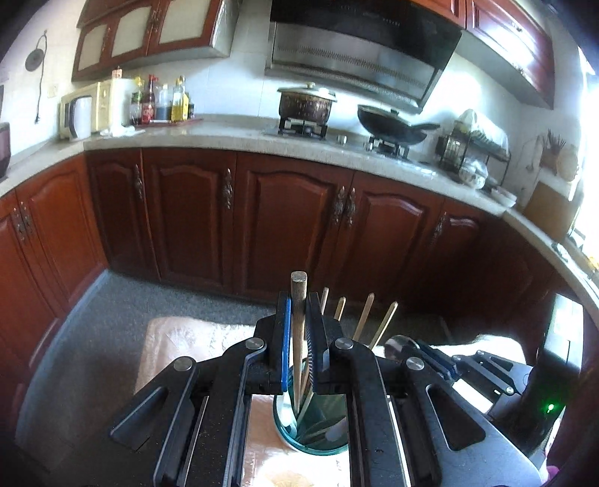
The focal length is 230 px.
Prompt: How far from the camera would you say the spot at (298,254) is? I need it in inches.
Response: 36.2in

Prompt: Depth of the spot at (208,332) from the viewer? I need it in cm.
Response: 34.0cm

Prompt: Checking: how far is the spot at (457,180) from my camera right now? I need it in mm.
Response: 857mm

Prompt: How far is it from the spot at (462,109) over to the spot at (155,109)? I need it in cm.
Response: 171.4cm

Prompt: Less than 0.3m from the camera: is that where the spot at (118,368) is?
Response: no

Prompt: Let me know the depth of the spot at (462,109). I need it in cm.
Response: 95.3cm

